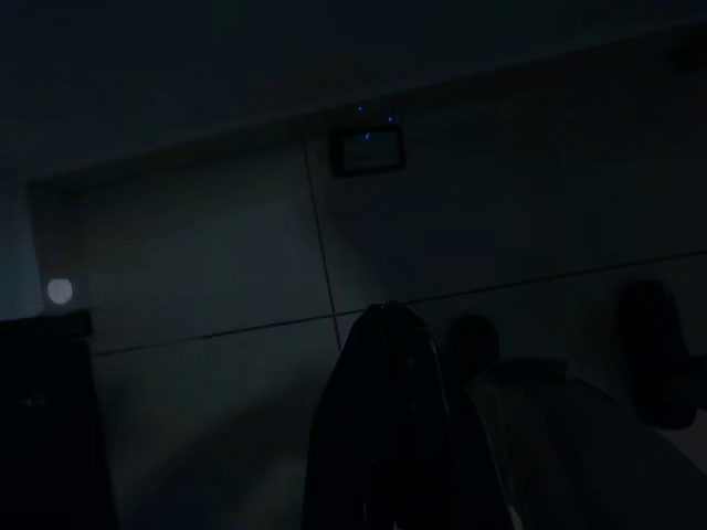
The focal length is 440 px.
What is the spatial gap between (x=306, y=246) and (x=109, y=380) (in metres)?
0.375

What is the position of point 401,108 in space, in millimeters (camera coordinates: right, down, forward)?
(65, -208, 586)

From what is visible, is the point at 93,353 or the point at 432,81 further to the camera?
the point at 93,353

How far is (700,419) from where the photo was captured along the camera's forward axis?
1.940 feet

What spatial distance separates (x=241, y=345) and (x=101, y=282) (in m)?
0.247

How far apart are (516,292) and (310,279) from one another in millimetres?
287

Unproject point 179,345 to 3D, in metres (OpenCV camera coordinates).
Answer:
(-0.262, 0.121, 0.669)

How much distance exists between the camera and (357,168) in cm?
62.5

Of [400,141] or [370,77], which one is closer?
[370,77]

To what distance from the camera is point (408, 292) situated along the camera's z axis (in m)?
0.621

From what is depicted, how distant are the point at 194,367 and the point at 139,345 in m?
0.095

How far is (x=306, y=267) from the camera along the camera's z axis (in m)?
0.638

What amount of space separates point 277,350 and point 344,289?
0.436 ft

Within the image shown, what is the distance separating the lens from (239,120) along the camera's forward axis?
536 millimetres

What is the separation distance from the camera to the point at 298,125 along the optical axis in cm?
57.9

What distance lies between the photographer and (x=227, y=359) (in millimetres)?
658

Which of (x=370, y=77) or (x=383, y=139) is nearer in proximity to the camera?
(x=370, y=77)

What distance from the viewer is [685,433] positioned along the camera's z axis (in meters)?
0.591

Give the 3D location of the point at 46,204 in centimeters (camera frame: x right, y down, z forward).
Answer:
(-43.9, -8.7, 63.0)

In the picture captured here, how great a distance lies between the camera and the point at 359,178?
62.6 centimetres
